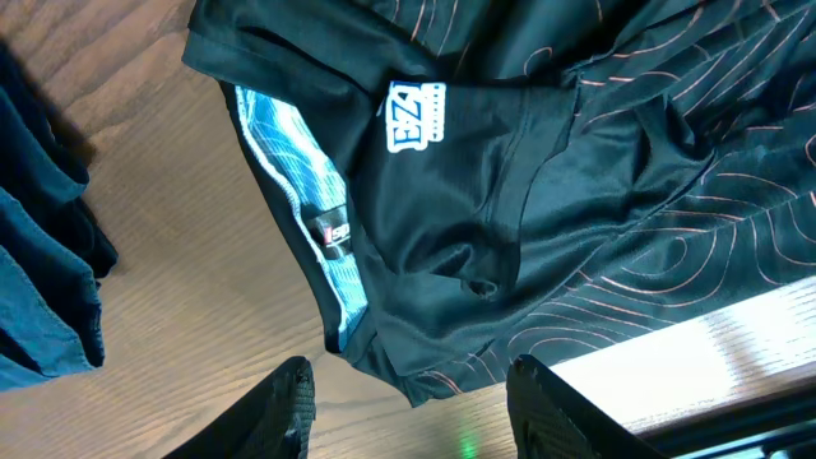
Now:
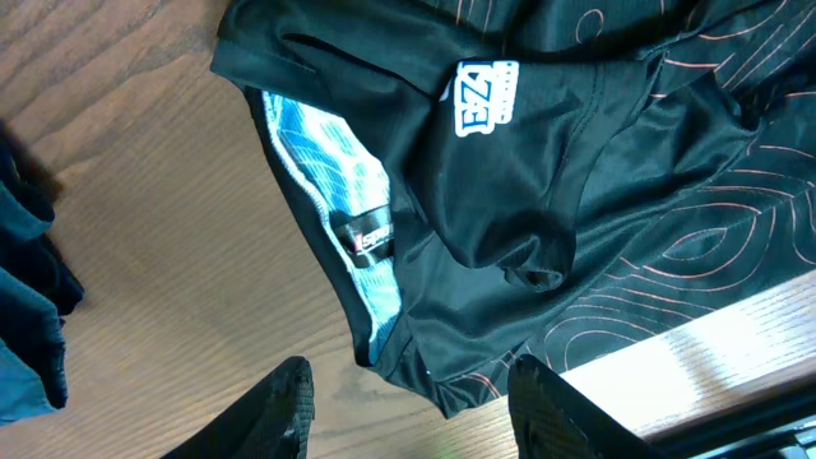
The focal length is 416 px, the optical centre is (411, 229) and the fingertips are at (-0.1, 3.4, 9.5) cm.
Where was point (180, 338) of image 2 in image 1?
[209, 305]
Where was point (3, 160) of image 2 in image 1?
[39, 122]
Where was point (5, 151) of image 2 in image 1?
[41, 113]
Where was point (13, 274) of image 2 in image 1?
[52, 236]
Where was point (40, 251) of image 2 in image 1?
[76, 214]
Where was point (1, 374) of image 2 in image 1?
[43, 331]
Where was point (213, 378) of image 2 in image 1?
[241, 345]
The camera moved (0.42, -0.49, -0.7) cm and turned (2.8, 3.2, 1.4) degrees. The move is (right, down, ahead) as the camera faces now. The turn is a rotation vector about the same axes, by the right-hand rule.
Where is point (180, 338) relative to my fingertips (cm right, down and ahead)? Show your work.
Same point in image 1: (209, 305)
Lens distortion: small
Corrected for the turn = (209, 305) rotated by (-2.8, -3.2, -1.4) degrees = (179, 334)
Parallax in y = 334 - 338 = -4 px, too small to triangulate
Depth by eye ≈ 27.9 cm
Right of the camera ≈ -15.7 cm
Down from the camera ≈ 7.4 cm
From the fingertips = (right, down, depth) - fingertips = (-15.7, 7.4, 27.9) - (-0.1, 3.4, 9.5) = (-15.6, 4.0, 18.4) cm
If I closed now, would that point be between the fingertips? no
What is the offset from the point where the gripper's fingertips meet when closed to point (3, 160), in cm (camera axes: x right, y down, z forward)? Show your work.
Same point in image 1: (39, 122)
Lens distortion: small
Corrected for the turn = (39, 122) rotated by (-2.8, -3.2, -1.4) degrees = (-3, 148)
Parallax in y = 148 - 160 = -12 px
Pixels from centre = 148 - 229 = -81 px
Depth = (focal length · move down - pixels from centre · move ahead) / parallax = (416 · (-0.49) - (-81) · (-0.7)) / (-12) = (-203.84 - 56.7) / (-12) = -260.54 / (-12) = 21.7 cm
Right of the camera ≈ -21.6 cm
Down from the camera ≈ -3.7 cm
From the fingertips = (right, down, depth) - fingertips = (-21.6, -3.7, 21.7) - (-0.1, 3.4, 9.5) = (-21.5, -7.1, 12.2) cm
If I closed now, would that point be between the fingertips? no
